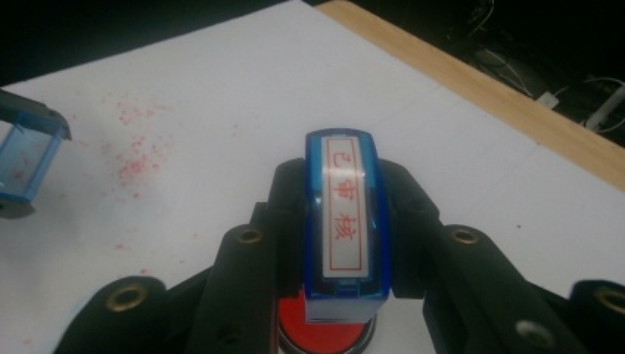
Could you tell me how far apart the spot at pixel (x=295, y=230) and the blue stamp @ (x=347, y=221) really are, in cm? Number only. 1.5
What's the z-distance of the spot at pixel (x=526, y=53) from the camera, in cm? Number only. 149.9
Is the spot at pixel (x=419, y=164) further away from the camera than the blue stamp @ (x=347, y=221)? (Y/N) Y
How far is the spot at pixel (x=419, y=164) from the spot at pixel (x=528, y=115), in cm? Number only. 18.4
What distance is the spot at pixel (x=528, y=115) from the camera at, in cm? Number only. 37.3
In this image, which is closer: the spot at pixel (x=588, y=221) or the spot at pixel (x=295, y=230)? spot at pixel (x=295, y=230)
